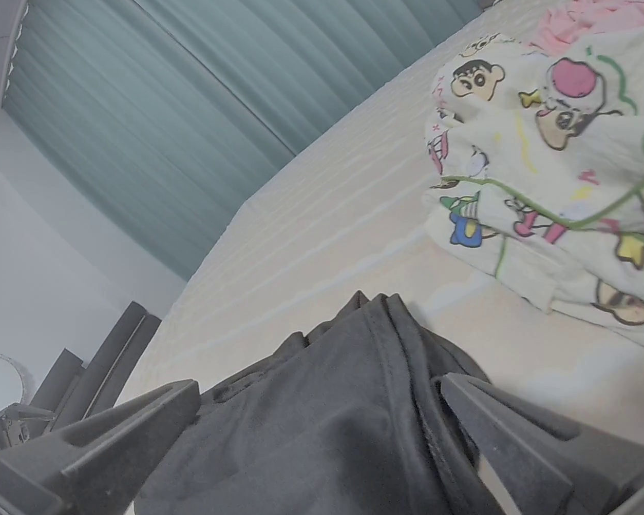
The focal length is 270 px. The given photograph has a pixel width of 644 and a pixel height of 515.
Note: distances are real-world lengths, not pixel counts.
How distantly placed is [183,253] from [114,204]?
751 millimetres

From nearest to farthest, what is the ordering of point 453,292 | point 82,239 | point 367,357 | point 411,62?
point 367,357, point 453,292, point 411,62, point 82,239

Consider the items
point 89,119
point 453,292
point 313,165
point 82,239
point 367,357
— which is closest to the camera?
point 367,357

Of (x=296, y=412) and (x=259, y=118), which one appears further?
(x=259, y=118)

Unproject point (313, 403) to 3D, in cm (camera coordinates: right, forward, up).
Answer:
(-0.5, 13.8, -8.1)

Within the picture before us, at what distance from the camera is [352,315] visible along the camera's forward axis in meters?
0.169

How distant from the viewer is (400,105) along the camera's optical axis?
1.799 feet

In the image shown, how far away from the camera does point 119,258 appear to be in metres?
1.942

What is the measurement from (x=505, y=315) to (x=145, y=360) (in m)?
0.833

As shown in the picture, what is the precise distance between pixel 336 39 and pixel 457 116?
1368mm

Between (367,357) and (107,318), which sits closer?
(367,357)

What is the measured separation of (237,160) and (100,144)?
1.161 metres

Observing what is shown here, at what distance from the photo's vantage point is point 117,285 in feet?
6.052

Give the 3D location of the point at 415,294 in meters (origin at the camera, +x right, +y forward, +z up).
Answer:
(0.067, 0.184, -0.026)

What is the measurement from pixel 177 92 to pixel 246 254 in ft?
4.701

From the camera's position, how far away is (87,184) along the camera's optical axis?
178.0 cm

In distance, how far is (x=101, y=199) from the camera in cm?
186.7

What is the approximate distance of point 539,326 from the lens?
0.357ft

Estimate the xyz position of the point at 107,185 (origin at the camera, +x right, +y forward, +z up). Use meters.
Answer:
(-1.780, 1.784, 0.587)

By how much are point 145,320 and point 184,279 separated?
558 mm

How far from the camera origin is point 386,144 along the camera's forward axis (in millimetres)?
432

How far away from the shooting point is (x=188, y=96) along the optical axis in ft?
4.435

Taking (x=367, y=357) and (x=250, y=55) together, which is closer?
(x=367, y=357)
